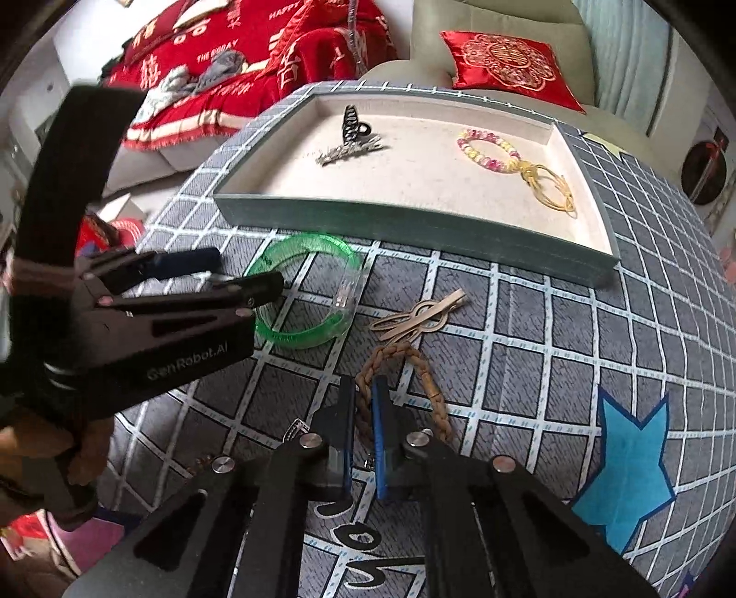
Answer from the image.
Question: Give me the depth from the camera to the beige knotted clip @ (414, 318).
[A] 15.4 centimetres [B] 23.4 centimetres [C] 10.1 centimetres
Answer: [A]

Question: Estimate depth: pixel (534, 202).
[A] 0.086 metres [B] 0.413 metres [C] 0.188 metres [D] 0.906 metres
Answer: [C]

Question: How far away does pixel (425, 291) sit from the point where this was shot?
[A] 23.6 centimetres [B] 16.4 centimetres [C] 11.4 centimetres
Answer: [B]

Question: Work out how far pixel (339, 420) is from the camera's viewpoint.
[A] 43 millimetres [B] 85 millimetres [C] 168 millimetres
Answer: [B]

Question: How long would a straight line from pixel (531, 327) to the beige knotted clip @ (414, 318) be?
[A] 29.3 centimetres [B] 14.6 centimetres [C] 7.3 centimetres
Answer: [C]

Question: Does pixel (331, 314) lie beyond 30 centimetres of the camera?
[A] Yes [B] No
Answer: [B]

